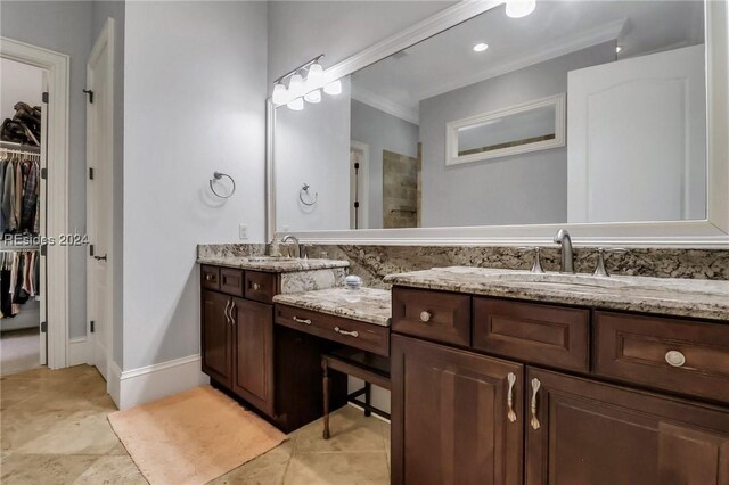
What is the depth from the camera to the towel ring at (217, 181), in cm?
260.2
